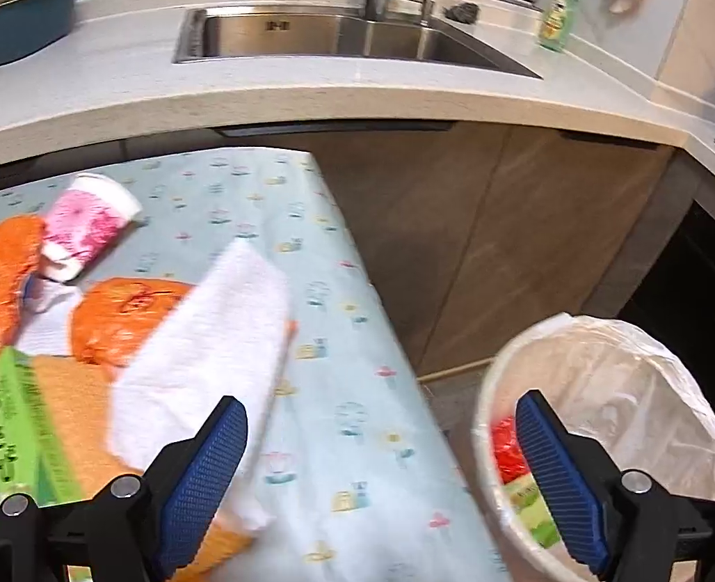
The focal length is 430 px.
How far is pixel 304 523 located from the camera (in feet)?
0.63

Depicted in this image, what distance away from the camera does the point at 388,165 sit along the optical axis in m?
0.54

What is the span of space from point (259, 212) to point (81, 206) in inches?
6.08

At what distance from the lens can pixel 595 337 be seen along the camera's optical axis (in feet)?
1.14

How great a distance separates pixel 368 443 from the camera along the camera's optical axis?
227mm

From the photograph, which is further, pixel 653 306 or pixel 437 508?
pixel 653 306

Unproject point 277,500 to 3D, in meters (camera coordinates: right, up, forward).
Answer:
(-0.042, -0.107, 0.198)

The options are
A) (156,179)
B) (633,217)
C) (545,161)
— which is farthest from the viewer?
(633,217)

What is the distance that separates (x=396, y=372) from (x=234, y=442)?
0.17 m

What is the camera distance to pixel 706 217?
68.0 cm

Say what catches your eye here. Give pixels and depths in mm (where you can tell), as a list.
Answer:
- green box (19, 431)
- sink (335, 35): 809 mm
- white paper towel (211, 358): 206 mm
- pale blue patterned cloth (348, 456): 221 mm
- pink paper cup (88, 226): 280 mm
- bin (655, 373): 327 mm

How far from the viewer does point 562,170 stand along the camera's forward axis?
2.138ft

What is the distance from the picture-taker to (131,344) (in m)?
0.21

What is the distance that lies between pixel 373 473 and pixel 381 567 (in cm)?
5.3

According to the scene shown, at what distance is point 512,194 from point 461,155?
0.14 metres

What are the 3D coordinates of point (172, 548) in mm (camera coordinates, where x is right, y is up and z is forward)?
(-36, -50, 67)

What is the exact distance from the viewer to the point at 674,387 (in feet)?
1.01

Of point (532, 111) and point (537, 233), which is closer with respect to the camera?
point (532, 111)
